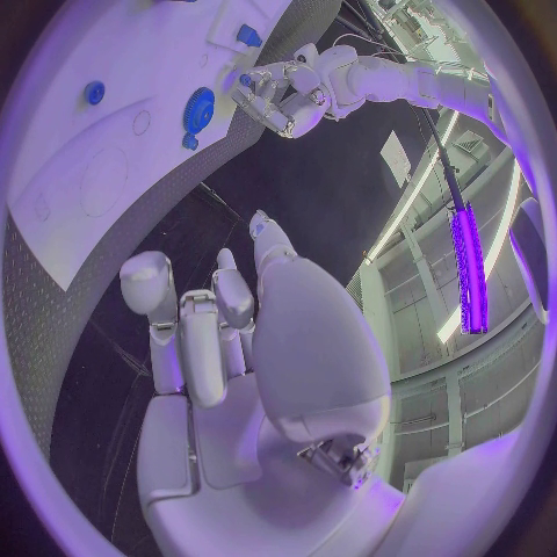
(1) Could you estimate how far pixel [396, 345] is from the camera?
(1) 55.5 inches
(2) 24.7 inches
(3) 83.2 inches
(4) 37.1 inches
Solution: 3
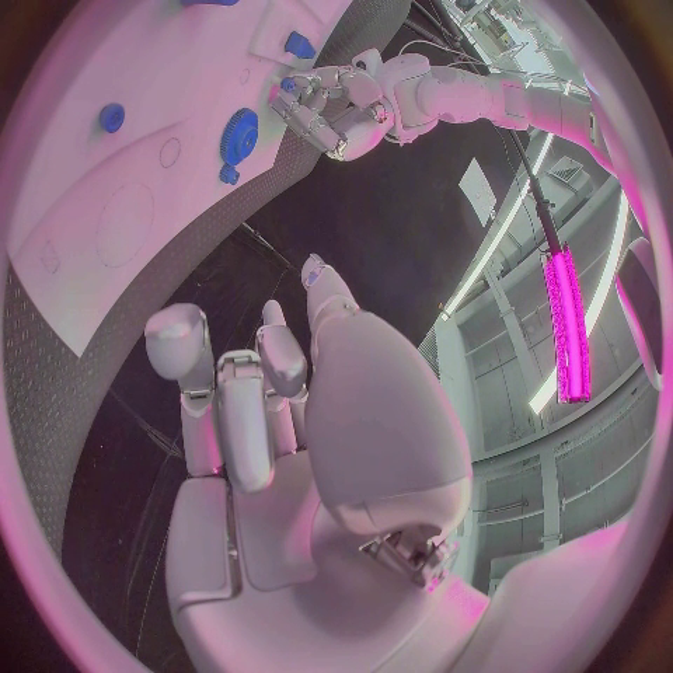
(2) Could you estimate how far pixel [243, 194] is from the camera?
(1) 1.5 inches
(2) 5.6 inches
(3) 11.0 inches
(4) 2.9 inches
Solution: 3
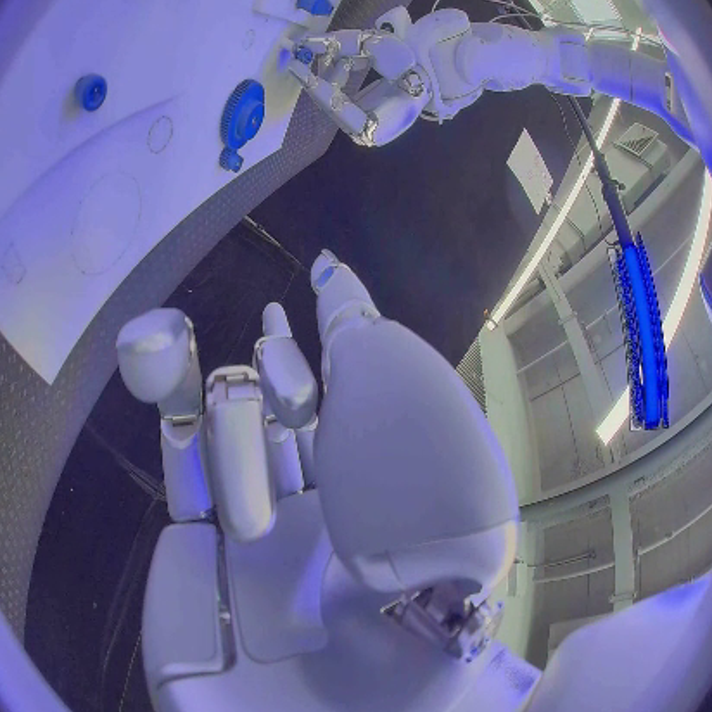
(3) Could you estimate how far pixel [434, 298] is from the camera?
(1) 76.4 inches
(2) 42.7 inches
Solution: 2
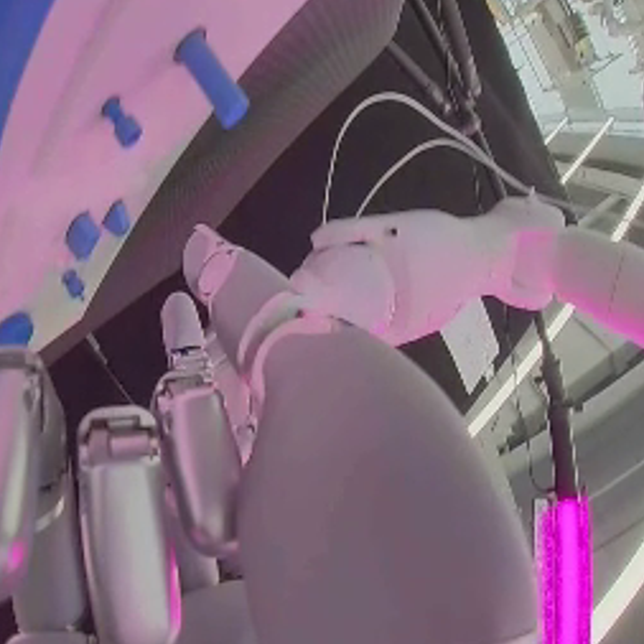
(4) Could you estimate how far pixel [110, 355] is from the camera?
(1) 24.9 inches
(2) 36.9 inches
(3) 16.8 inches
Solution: 2
